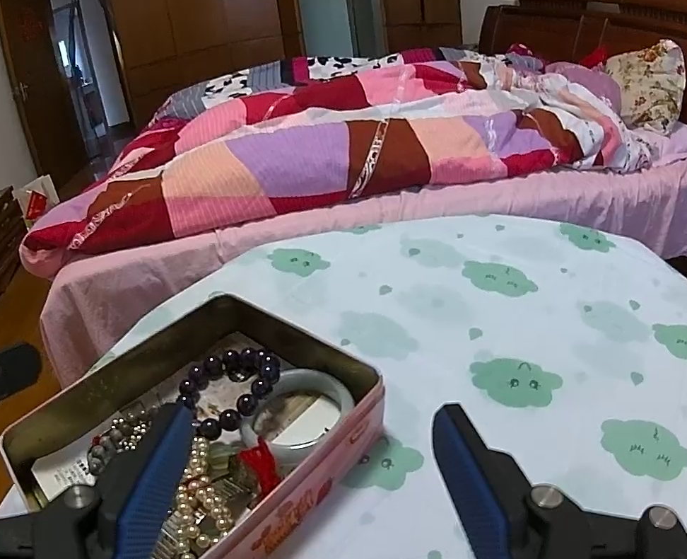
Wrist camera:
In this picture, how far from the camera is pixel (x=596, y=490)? 0.196 metres.
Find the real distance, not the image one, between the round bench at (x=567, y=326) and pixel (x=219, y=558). 0.290 metres.
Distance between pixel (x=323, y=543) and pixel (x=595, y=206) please 0.999 metres.
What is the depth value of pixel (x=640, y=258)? 0.367 metres.
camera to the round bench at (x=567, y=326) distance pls 0.308 metres.
